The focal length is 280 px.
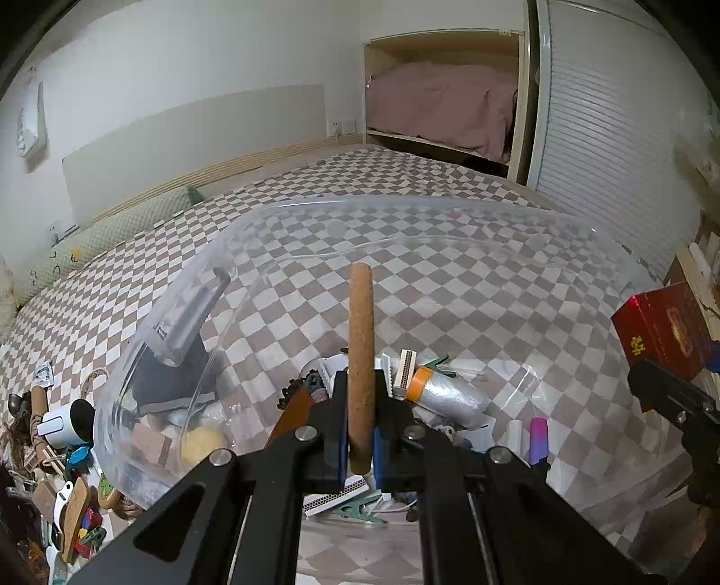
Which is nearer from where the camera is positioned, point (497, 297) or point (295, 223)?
point (295, 223)

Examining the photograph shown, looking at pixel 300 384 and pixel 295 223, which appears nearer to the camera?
pixel 295 223

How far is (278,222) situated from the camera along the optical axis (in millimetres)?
243

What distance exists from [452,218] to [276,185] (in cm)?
80.5

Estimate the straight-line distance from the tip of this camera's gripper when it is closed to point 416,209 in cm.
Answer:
17.1

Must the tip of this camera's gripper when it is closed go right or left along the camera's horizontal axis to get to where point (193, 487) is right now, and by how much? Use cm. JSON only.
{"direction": "left", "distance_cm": 4.2}

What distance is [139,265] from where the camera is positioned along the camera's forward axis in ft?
1.886

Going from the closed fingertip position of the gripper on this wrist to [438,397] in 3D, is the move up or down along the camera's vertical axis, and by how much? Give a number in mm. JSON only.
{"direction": "down", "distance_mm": 57}

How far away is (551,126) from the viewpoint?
0.584 meters

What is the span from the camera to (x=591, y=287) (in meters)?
0.413

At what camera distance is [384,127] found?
1.121 metres

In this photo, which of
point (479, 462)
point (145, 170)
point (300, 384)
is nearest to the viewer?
point (479, 462)

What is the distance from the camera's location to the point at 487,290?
44.4 cm

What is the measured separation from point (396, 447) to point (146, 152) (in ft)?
3.836

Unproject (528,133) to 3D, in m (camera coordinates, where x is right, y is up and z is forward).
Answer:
(0.577, 0.591, 0.659)

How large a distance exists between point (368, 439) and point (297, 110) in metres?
1.299

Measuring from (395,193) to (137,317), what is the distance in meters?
0.736

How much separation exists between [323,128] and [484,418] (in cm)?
131.4

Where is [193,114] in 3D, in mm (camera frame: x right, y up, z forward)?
(-616, 731, 714)

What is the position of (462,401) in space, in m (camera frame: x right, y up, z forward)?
(0.108, -0.095, 0.258)

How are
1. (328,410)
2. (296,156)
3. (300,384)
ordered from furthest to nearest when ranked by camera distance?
(296,156) > (300,384) > (328,410)

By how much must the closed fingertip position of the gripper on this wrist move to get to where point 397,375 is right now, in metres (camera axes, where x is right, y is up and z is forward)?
(0.047, -0.043, 0.184)

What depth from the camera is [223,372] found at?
1.129ft

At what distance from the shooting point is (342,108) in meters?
1.082

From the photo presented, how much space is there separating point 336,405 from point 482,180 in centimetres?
97.5

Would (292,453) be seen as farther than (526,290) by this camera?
No

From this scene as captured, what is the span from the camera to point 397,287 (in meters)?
0.461
